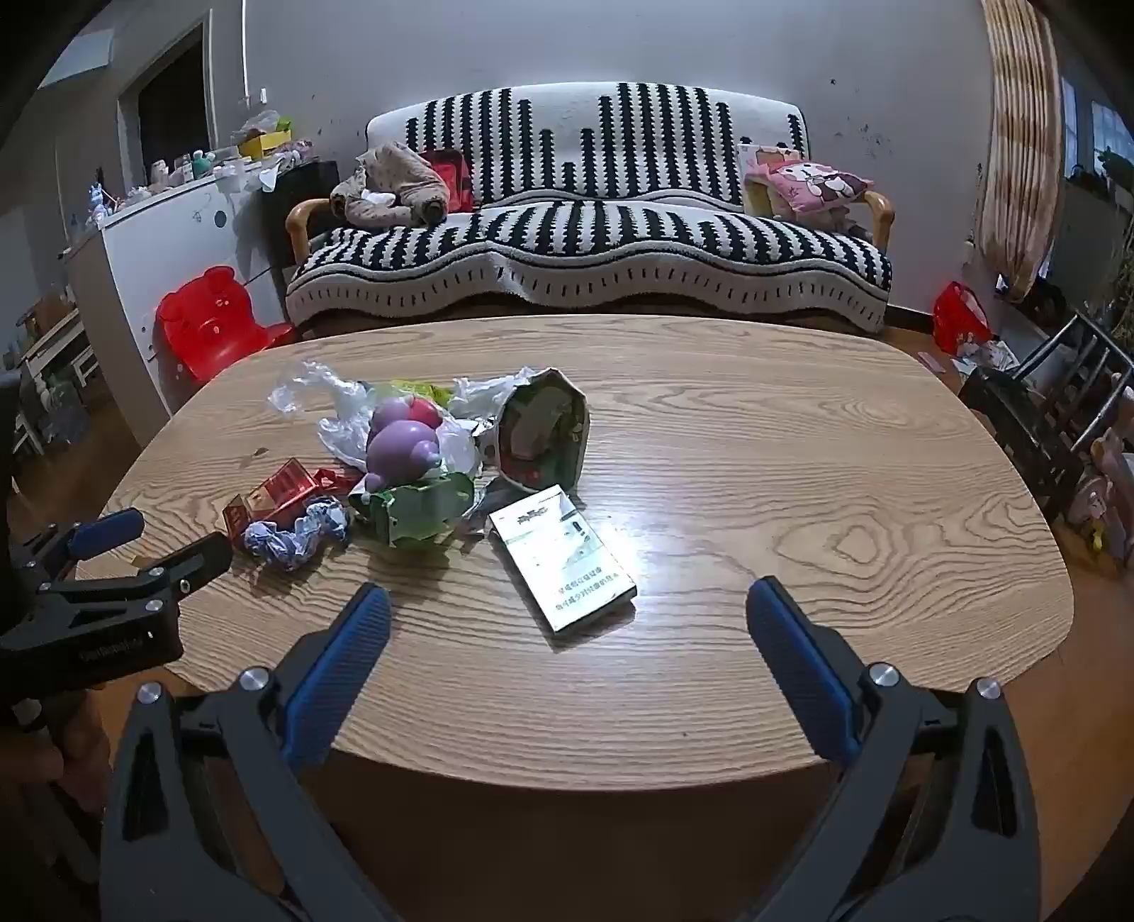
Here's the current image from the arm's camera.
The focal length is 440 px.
1. If the image's left-right axis were reversed, which side of the red pack at (273, 492) would the white-green pack at (563, 557) be on: left or right?
left
2. If the image were flipped only top to bottom, which side of the white-green pack at (563, 557) would the red pack at (273, 492) be on, right or left?
left
